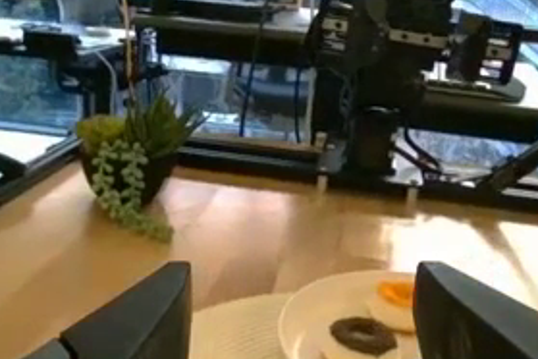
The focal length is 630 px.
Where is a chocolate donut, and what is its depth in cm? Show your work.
Position in the image: (365, 336)
Edges: (332, 326), (396, 344)
Size in the image = √((396 - 332)² + (344 - 326)²) = 66 px
Actual size ≈ 4.3 cm
Distance = focal length × actual size / size in the image = 630 × 4.3 / 66 = 41.0 cm
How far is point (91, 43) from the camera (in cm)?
218.5
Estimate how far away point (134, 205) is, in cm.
62.5
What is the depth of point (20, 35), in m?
2.153
